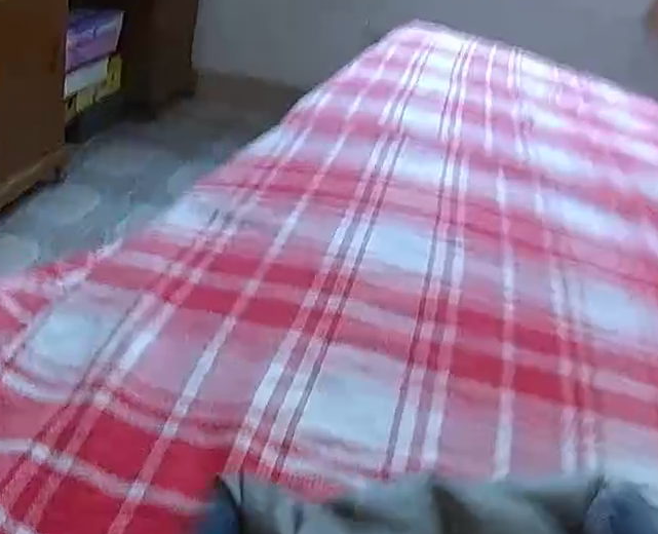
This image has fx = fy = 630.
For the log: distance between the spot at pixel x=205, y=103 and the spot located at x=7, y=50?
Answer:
approx. 102 cm
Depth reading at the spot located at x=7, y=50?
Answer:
approx. 126 cm
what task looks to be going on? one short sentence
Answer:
It's not certain, but it could be making the bed or spreading out its cover.
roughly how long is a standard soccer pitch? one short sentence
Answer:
A standard soccer pitch is about 105 metres long.
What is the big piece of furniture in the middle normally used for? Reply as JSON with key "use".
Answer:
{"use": "sleeping or resting"}
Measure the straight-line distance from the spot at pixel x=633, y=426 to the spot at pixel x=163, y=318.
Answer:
approx. 30 cm
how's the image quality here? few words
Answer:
Soft and a bit motion-blurred
